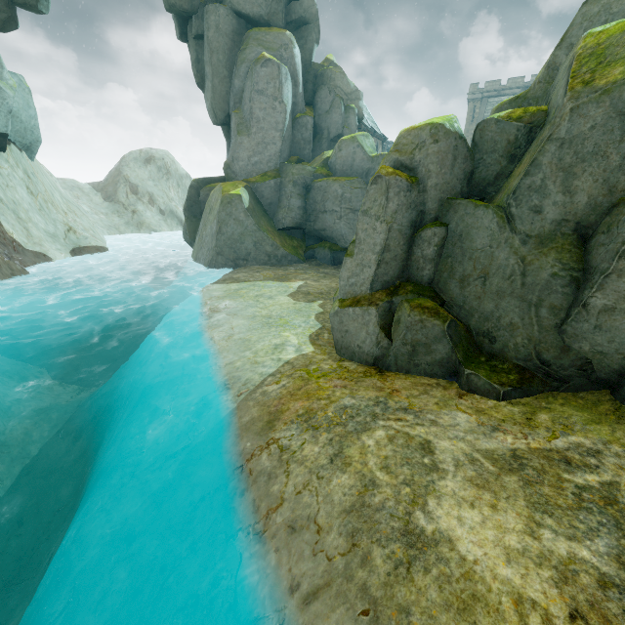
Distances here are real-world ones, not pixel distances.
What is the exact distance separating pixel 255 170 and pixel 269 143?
2222 mm

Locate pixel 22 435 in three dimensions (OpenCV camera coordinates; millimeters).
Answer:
(-11720, 4961, 12648)

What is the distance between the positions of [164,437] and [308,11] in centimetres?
3202

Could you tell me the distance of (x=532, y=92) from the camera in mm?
8242

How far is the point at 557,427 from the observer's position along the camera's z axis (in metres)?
5.01

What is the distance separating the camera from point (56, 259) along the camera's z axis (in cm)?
2395

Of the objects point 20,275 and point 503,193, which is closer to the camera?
point 503,193

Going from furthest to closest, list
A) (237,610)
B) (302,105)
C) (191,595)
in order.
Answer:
(302,105) → (191,595) → (237,610)

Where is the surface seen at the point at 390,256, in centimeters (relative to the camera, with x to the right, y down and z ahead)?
(191, -138, 769)

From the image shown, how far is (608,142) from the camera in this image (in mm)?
5059

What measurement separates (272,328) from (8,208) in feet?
81.9

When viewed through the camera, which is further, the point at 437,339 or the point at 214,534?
the point at 437,339

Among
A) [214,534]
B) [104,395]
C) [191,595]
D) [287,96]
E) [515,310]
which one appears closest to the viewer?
[191,595]

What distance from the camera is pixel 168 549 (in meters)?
5.07

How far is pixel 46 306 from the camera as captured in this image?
1961 centimetres

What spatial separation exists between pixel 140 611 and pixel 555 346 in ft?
26.0

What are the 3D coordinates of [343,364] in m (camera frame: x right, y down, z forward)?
(0.79, 1.35, 8.05)

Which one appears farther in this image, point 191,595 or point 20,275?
point 20,275

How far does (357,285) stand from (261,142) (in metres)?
19.8

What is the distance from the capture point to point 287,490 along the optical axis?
4.74 meters

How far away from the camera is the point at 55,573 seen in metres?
5.74

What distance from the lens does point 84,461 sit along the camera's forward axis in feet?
37.7

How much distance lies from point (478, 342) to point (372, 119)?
4588 cm
